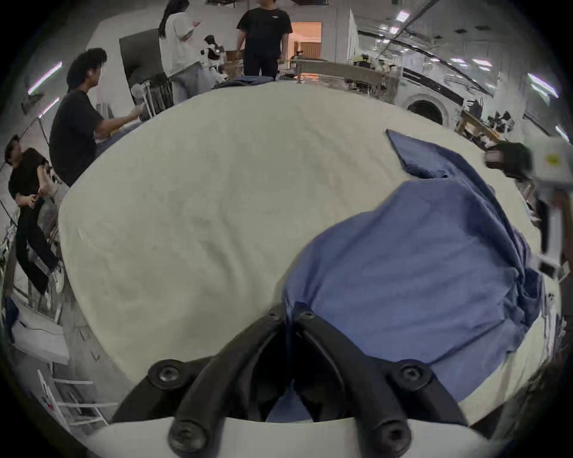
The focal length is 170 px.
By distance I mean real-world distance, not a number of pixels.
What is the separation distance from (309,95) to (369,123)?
10.70 inches

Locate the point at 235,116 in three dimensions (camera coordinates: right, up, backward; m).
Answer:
(-0.117, 0.259, -0.324)

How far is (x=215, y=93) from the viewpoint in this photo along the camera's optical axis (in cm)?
53.0

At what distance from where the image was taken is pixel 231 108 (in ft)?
1.19

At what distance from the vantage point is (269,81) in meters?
0.70

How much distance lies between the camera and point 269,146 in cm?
24.2

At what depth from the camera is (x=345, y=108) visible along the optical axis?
1.310 ft

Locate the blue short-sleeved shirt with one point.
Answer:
(418, 264)

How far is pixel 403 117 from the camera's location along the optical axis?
1.496 ft

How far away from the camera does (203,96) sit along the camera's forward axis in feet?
1.73

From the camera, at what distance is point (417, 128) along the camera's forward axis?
0.39 metres

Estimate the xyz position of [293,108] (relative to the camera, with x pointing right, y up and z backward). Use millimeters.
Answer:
(18, 308, -359)

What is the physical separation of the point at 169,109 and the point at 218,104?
0.28 metres
